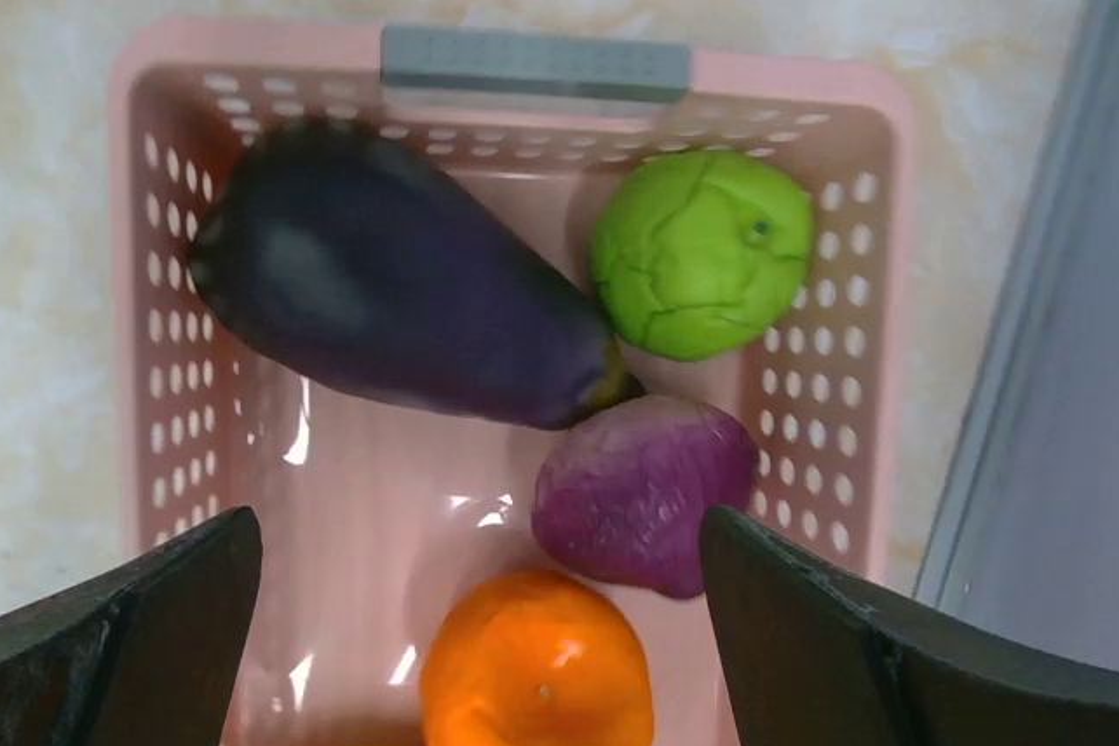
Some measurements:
<question>What horizontal direction, left or right, takes the orange @ [537, 691] to the dark eggplant @ [361, 272] in this picture?
(A) right
(B) left</question>
<answer>(B)</answer>
<question>Should the dark eggplant @ [361, 272] go down or up in the frame in order to reach the orange @ [537, 691]?
(A) up
(B) down</question>
<answer>(B)</answer>
<question>Would the dark eggplant @ [361, 272] turn out too wide for fingers spreading to 5 cm?
(A) No
(B) Yes</question>
<answer>(B)</answer>
